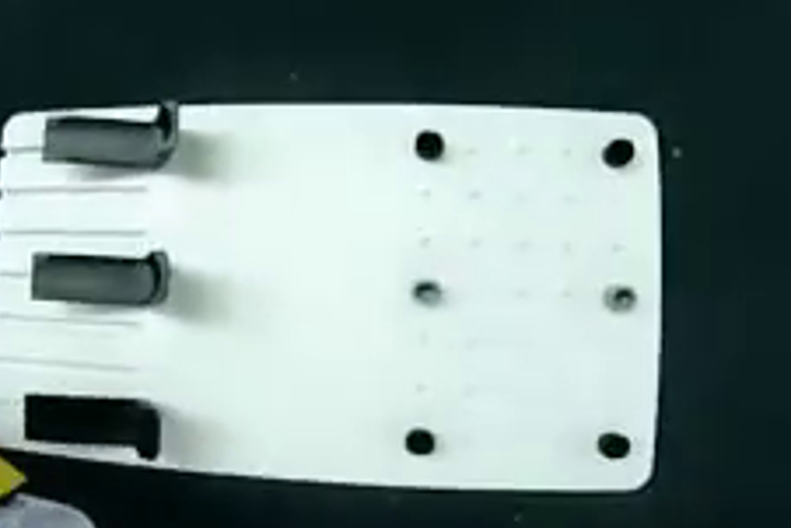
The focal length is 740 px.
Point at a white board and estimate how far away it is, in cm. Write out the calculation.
Location: (295, 354)
Endpoints: (320, 482), (330, 108)
Span in pixels = sqrt((330 - 320)**2 + (482 - 108)**2) = 374 px
True span ~ 15.8 cm
Depth = focal length * true span / span in pixels = 740 * 15.8 / 374 = 31.3 cm
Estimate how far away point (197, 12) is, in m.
0.331
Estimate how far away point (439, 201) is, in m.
0.299
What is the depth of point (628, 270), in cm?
28.6
